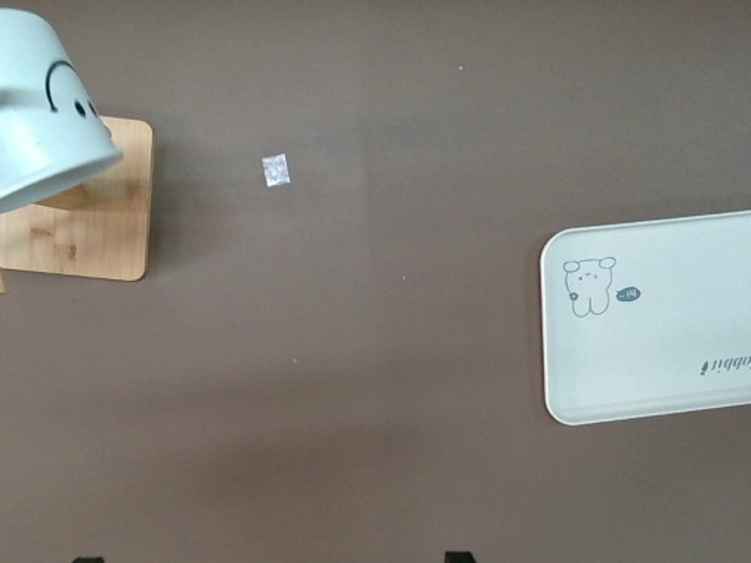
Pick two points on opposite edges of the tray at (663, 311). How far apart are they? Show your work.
Real span ≈ 21.9 cm
Edge pixels: (656, 222), (675, 411)
Apparent span = √((675 − 656)² + (411 − 222)²) = 190 px
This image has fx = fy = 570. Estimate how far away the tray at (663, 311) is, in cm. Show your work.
Depth = focal length × real span ÷ apparent span = 570 × 21.9 ÷ 190 = 65.7 cm
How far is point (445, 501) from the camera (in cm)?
65.9
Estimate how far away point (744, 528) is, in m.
0.689
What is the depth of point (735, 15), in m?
0.589
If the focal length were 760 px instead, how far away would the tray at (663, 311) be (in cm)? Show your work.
Depth = focal length × real span ÷ apparent span = 760 × 21.9 ÷ 190 = 87.6 cm
